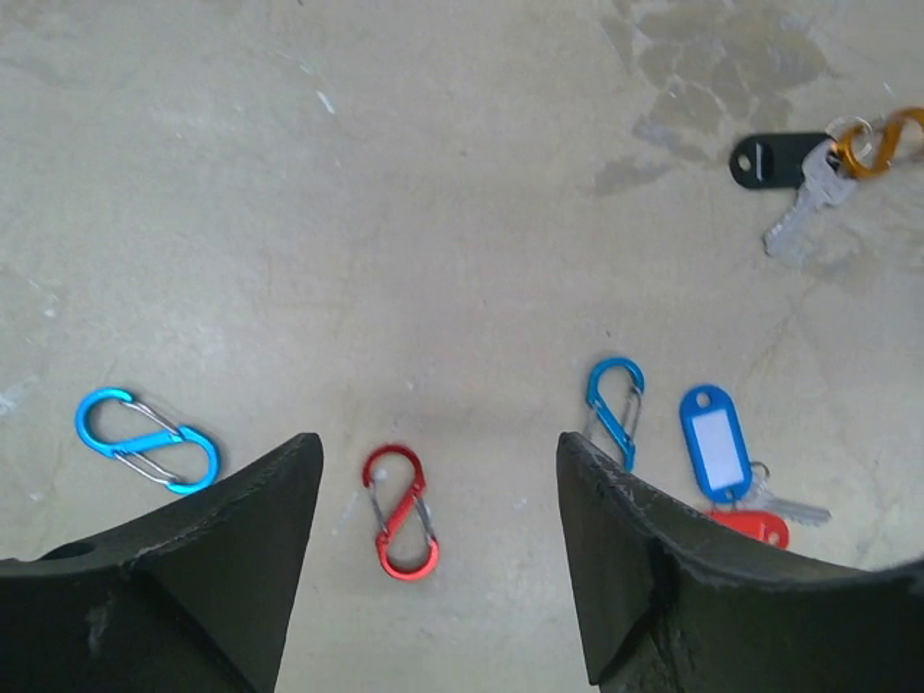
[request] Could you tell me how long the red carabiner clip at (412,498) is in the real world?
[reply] 52 millimeters
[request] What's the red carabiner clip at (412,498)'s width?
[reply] 18 millimeters
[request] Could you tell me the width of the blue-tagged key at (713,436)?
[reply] 23 millimeters
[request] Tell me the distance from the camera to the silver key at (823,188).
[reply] 231 millimeters
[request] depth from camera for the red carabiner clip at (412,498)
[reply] 210 millimeters
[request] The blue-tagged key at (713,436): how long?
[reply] 49 millimeters
